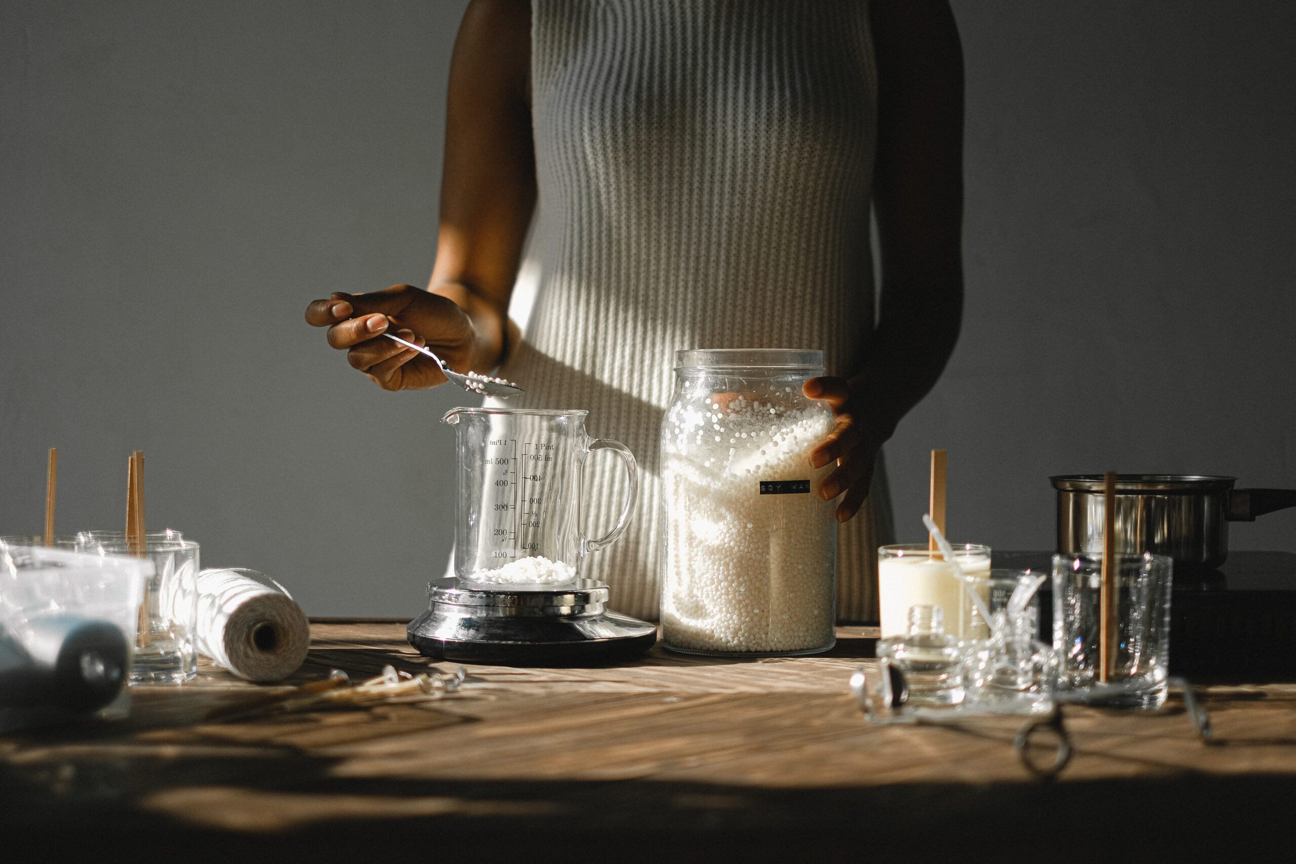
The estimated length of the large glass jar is 0.7 feet.
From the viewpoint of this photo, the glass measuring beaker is 4.5 feet away.
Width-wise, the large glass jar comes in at 0.4 feet.
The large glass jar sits 4.4 feet from the camera.
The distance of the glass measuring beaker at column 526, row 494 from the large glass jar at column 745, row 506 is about 0.6 feet.
